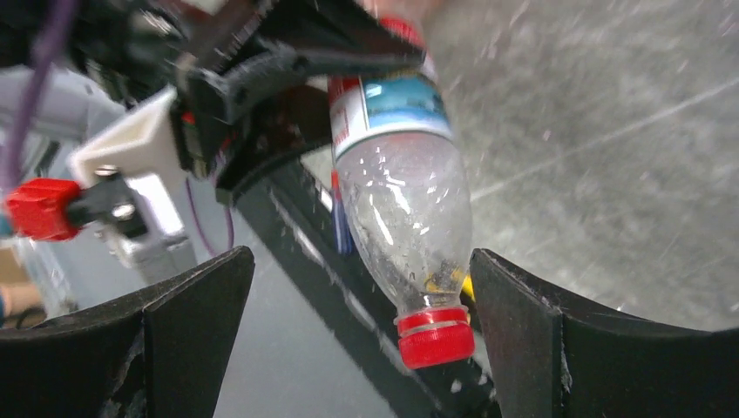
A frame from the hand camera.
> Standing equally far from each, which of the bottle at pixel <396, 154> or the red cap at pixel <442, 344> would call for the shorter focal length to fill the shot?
the bottle
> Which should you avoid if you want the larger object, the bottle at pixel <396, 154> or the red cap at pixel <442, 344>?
the red cap
